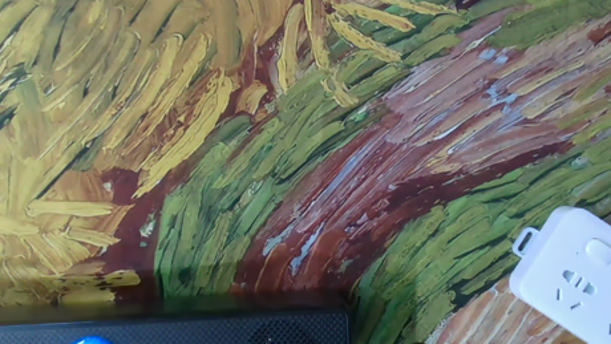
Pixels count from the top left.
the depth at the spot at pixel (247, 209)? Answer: 42.2 cm
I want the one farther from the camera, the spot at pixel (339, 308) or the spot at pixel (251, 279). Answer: the spot at pixel (251, 279)
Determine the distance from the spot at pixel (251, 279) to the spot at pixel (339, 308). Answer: 8.1 cm
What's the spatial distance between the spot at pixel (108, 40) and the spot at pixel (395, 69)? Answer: 20.0 cm
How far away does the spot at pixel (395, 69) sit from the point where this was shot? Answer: 42.2 cm
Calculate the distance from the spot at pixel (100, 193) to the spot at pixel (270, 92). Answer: 13.7 cm
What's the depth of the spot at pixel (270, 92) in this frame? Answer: 42.3 cm
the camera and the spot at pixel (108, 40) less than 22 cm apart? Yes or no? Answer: no
